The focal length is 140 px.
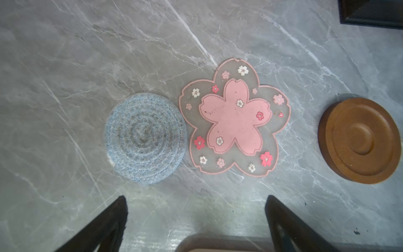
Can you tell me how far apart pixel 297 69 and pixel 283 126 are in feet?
0.28

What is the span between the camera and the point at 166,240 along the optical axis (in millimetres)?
172

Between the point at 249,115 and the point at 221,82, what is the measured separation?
58 millimetres

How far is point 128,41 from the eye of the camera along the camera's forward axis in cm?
19.8

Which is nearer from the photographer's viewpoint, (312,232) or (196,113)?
(312,232)

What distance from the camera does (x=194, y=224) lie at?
0.576ft

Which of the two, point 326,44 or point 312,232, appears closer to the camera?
point 312,232

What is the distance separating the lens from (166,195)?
0.18m

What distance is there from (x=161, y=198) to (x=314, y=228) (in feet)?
0.66

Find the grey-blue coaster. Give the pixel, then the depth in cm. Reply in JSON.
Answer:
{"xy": [145, 138], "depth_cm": 18.4}

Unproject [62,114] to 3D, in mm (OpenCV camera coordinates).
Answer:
(-172, -10, 182)

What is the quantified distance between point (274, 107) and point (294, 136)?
4.7cm

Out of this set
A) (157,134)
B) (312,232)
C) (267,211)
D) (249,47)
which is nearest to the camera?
(312,232)

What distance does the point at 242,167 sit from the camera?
0.615ft

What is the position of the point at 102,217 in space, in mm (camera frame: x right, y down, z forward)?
(-50, 46, 75)

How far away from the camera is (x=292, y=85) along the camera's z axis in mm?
206

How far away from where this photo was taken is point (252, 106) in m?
0.20

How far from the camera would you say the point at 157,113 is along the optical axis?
0.19 metres
